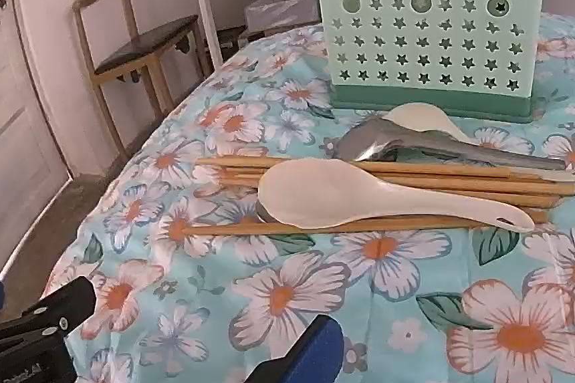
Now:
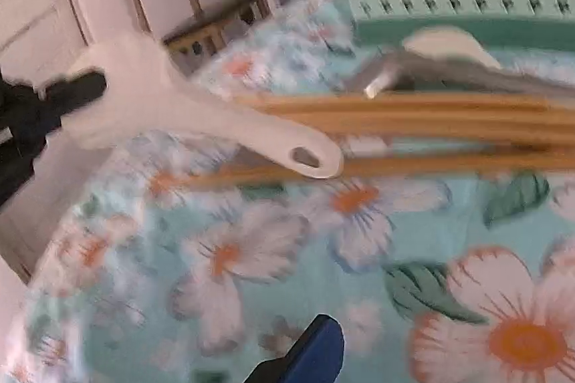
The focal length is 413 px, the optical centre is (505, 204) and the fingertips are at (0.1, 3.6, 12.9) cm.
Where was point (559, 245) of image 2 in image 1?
[532, 276]
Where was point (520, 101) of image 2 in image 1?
[487, 171]
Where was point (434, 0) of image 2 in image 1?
[406, 74]
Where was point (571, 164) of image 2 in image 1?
[530, 218]
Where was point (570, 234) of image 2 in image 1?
[538, 269]
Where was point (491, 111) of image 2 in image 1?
[466, 178]
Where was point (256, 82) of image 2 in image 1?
[250, 139]
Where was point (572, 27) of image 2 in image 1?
[519, 102]
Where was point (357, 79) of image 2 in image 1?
[345, 143]
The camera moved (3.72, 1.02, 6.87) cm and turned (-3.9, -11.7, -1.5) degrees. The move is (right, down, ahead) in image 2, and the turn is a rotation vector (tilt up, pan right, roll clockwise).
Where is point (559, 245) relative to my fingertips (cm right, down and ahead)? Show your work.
Match in image 1: (532, 276)
Lens distortion: small
Corrected for the turn = (532, 276) rotated by (3.9, 11.7, 1.5) degrees = (617, 251)
Shift in x = 617 - 559 = 58 px
Pixels from centre = 617 - 505 = 112 px
Depth = (focal length * move right - pixels from centre * move ahead) / shift = (413 * 3.72 - 112 * 6.87) / 58 = (1536.36 - 769.44) / 58 = 766.92 / 58 = 13.2 cm
Right of the camera = (x - centre x) * depth / focal length = (559 - 505) * 13.2 / 413 = 1.7 cm
Down from the camera = (y - centre y) * depth / focal length = (245 - 204) * 13.2 / 413 = 1.3 cm
From the fingertips = (right, down, depth) - fingertips = (1.7, 1.3, 13.2) - (0.1, 3.6, 12.9) = (1.6, -2.3, 0.3) cm
Is that point where the fingertips would close? no
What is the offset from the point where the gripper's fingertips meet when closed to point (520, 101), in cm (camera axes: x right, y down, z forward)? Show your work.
Match in image 1: (487, 171)
Lens distortion: small
Corrected for the turn = (487, 171) rotated by (3.9, 11.7, 1.5) degrees = (573, 142)
Shift in x = 573 - 520 = 53 px
Pixels from centre = 573 - 505 = 68 px
Depth = (focal length * move right - pixels from centre * move ahead) / shift = (413 * 3.72 - 68 * 6.87) / 53 = (1536.36 - 467.16) / 53 = 1069.2 / 53 = 20.2 cm
Right of the camera = (x - centre x) * depth / focal length = (520 - 505) * 20.2 / 413 = 0.7 cm
Down from the camera = (y - centre y) * depth / focal length = (101 - 204) * 20.2 / 413 = -5.0 cm
From the fingertips = (right, down, depth) - fingertips = (0.7, -5.0, 20.2) - (0.1, 3.6, 12.9) = (0.6, -8.6, 7.3) cm
Is that point where the fingertips would close? no
